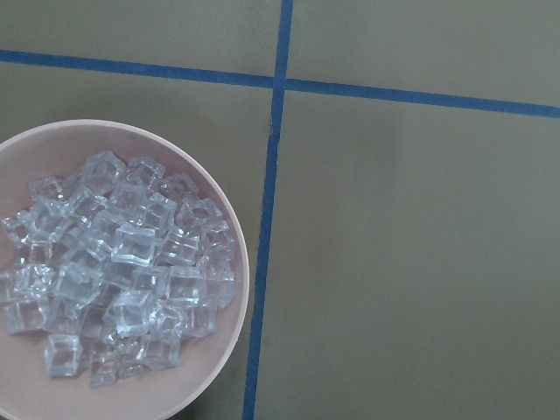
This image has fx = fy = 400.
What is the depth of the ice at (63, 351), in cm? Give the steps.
True span ≈ 3.0 cm
Opposite edges: (63, 334), (63, 375)
Span in pixels = 375 - 334 = 41 px
Depth = focal length × true span / span in pixels = 400 × 3.0 / 41 = 29.3 cm
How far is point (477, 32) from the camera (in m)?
0.363
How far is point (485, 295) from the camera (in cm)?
36.5
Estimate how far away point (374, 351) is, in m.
0.361
